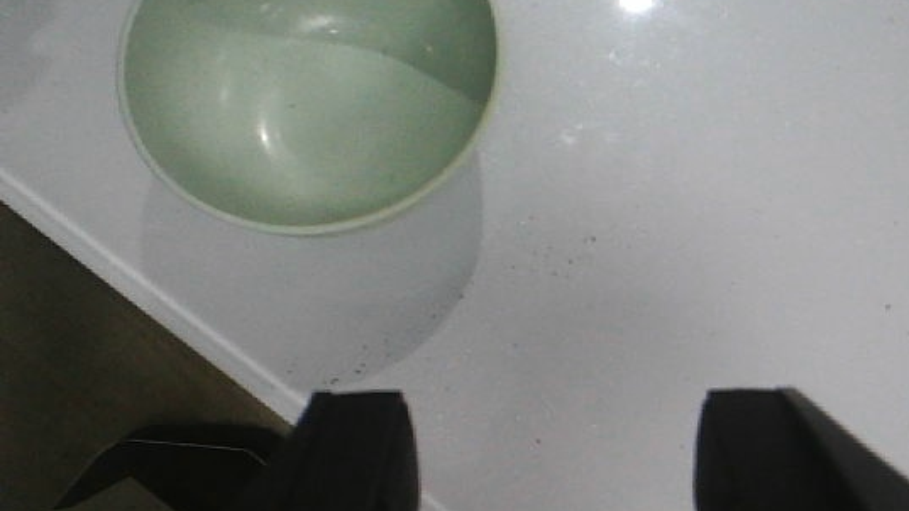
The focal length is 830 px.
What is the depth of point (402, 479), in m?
0.10
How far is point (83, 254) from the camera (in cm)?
33.4
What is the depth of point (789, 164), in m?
0.35
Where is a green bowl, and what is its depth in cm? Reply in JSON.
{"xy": [310, 44], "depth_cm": 33.6}
